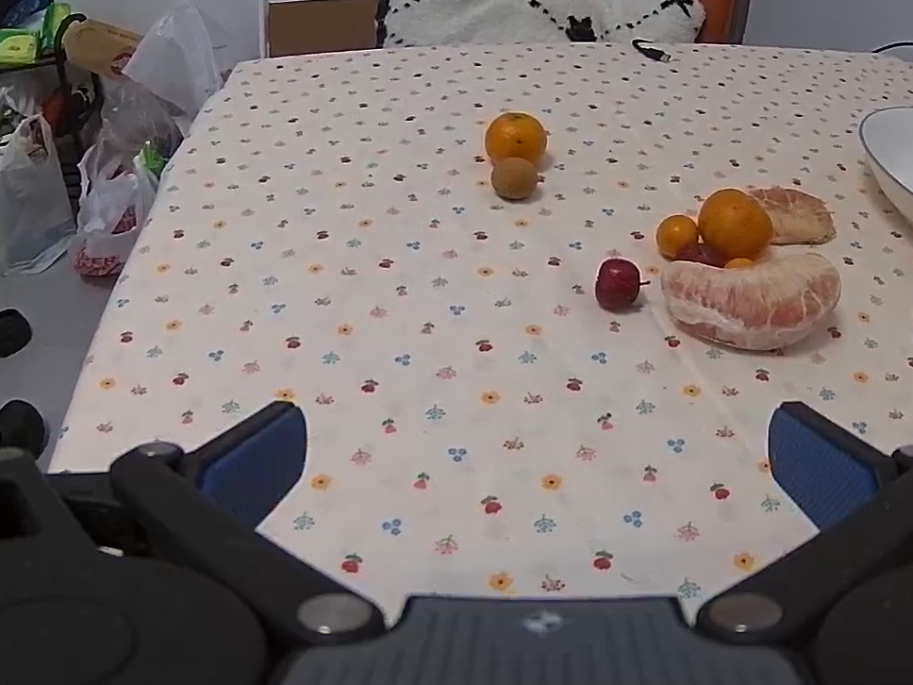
Input: I need the width of the small orange fruit seen at (734, 222).
Output: 0.039 meters.
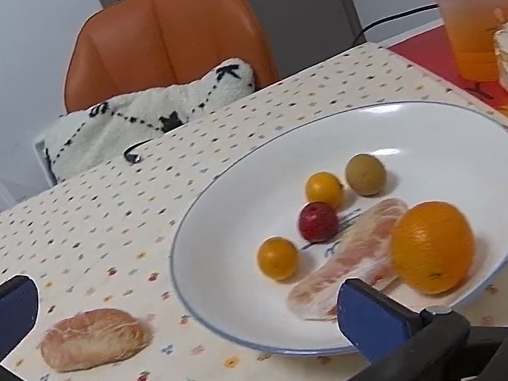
Input: I need the width of the red fruit seen at (316, 222).
Output: 0.024 meters.
